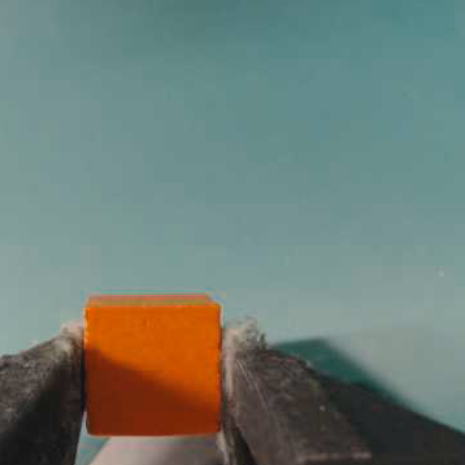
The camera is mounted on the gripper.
Q1. Does the block fit in 10 mm of space side to side? Answer yes or no.
A1. No.

